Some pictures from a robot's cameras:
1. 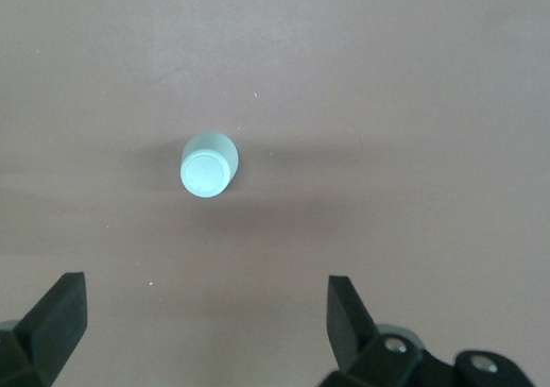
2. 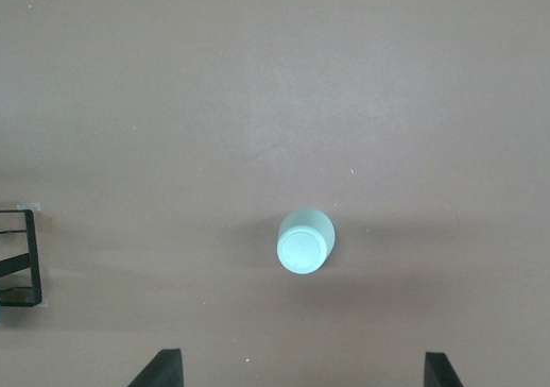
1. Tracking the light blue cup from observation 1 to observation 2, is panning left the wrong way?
yes
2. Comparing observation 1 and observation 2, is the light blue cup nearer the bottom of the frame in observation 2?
yes
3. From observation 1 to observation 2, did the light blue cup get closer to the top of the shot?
no
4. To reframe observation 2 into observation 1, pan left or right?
right
